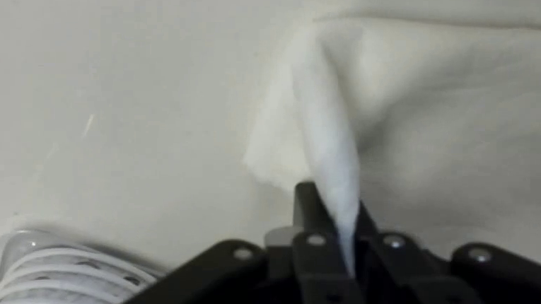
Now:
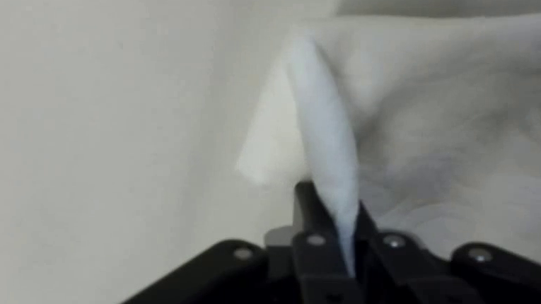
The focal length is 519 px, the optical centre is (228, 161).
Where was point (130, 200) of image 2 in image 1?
[252, 66]
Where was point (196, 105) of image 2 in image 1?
out of view
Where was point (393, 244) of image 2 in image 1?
on the gripper
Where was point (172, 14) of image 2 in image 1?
out of view
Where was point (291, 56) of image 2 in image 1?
moved
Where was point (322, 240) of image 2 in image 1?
on the gripper
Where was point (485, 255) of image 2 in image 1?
on the gripper
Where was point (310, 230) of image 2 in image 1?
on the gripper
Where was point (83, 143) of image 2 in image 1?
out of view
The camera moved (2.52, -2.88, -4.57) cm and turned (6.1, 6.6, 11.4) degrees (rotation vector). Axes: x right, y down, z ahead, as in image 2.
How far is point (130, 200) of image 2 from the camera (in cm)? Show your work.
Match in image 1: (252, 66)
Lens distortion: small
Without the rotation = (252, 66) rotated by (-6.1, -6.6, -11.4) degrees = (179, 125)
Shift in y = 125 - 200 = -75 px
Pixels from centre = 125 - 161 = -36 px
Depth = (focal length · move down - pixels from centre · move ahead) / shift = (519 · (-2.88) - (-36) · (-4.57)) / (-75) = (-1494.72 - 164.52) / (-75) = -1659.24 / (-75) = 22.1 cm
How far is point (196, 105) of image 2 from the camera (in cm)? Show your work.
Match in image 1: out of view, so can't triangulate
Depth by eye ≈ 20.3 cm
